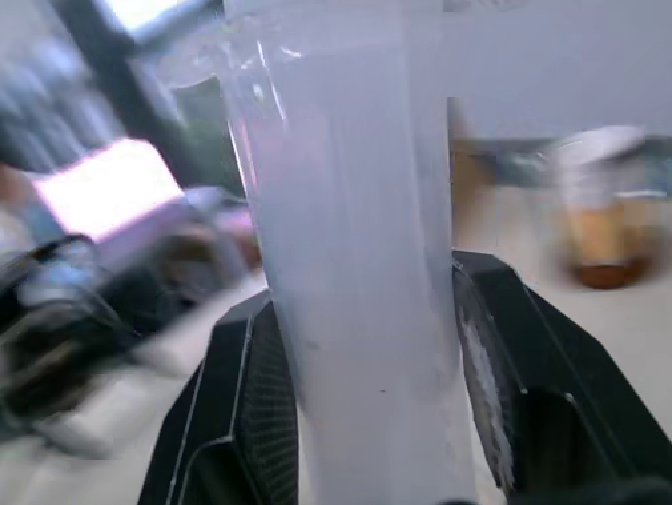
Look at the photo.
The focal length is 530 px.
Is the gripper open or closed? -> Partly open, around an object
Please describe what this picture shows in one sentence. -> A translucent, whitish plastic cylindrical object stands between two black gripper fingers, with a blurred, cluttered surface, a bright panel and a container with orange-brown colouring in the background.
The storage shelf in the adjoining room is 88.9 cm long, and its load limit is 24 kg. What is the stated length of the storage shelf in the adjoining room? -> 88.9 cm
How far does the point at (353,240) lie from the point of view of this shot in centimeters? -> Maybe 8.2cm.
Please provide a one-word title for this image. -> Grasping
